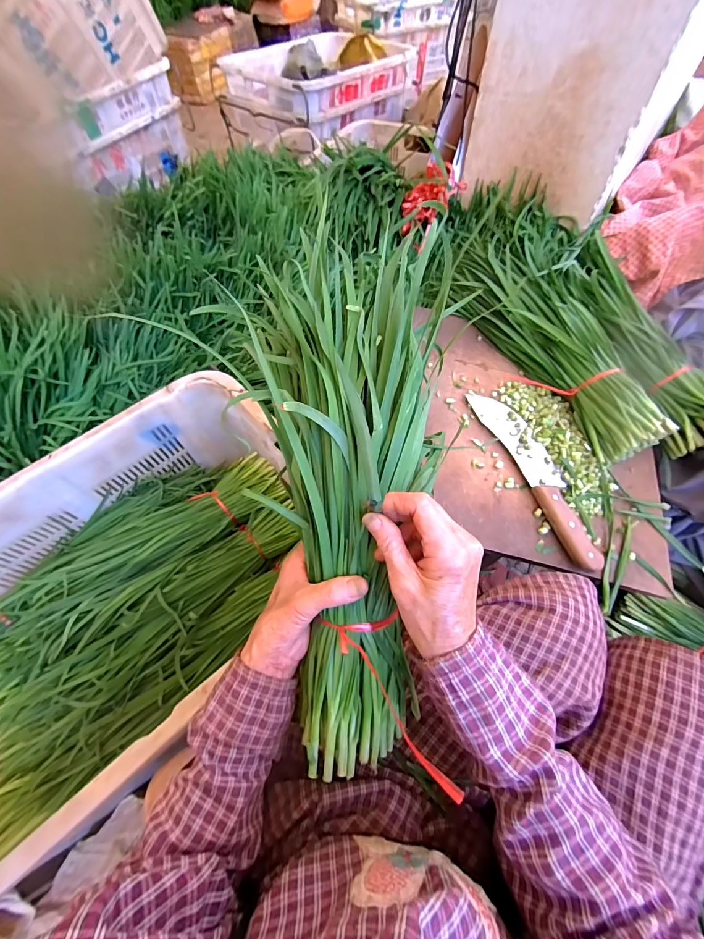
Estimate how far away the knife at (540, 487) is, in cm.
50.8
